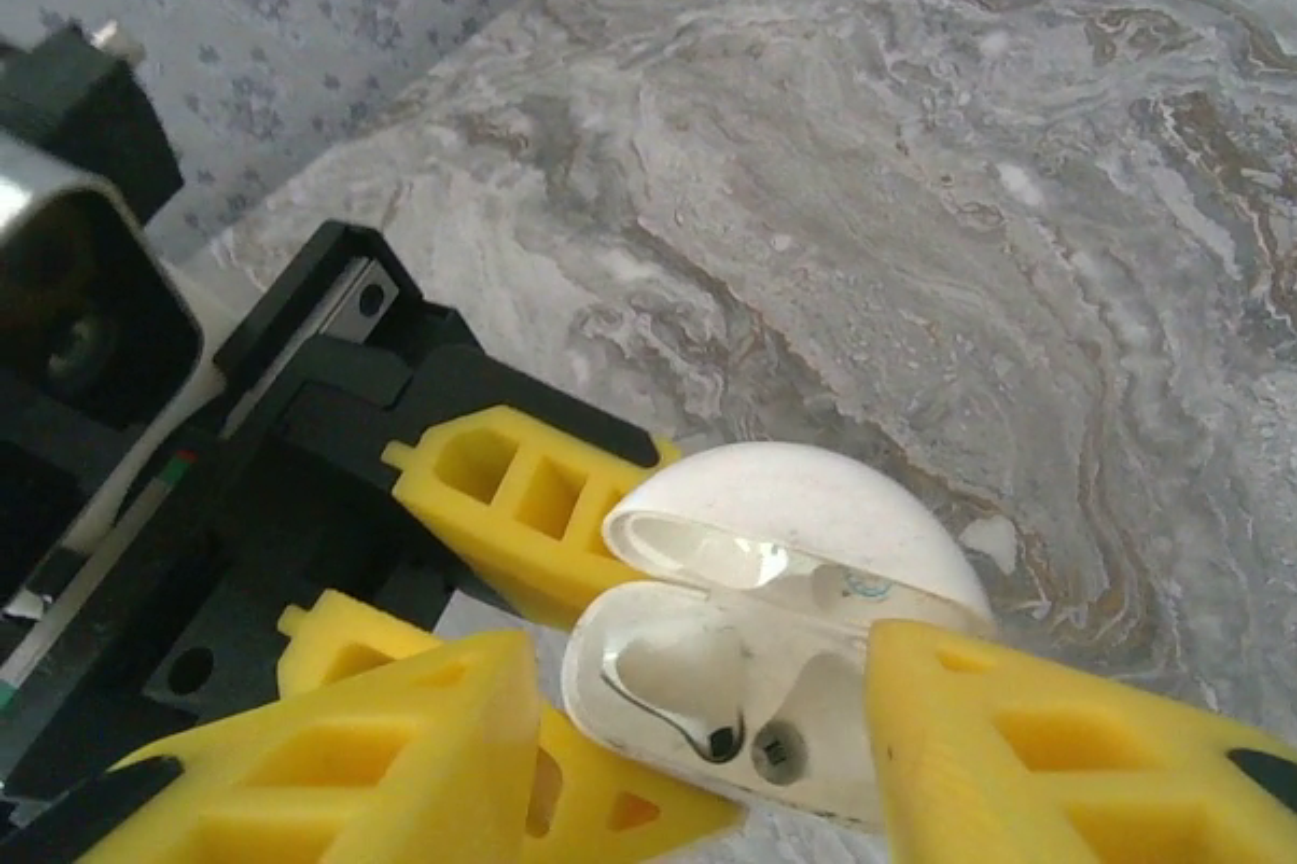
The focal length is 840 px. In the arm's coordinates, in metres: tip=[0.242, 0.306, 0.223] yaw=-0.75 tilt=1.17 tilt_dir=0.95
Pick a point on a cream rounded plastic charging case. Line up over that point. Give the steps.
Cream rounded plastic charging case: pixel (712, 671)
Spot straight below the gripper: (721, 689)
Offset right in the image ≈ -0.001 m
Offset up in the image ≈ 0.002 m
Image right, in the arm's axes = (cos(yaw), sin(yaw)) = (cos(-0.75), sin(-0.75)) = (0.732, -0.682)
Image up, in the arm's axes = (-sin(yaw), cos(yaw)) = (0.682, 0.732)
Move = offset right × image right + offset up × image up = -0.001 × (0.732, -0.682) + 0.002 × (0.682, 0.732) = (0.001, 0.002) m
Target = tip + move = (0.242, 0.306) + (0.001, 0.002) = (0.243, 0.308) m
Length of the move = √(0.001² + 0.002²) = 0.002 m
Lined up before moving (within 0.02 m)? 0.002 < 0.02, so yes
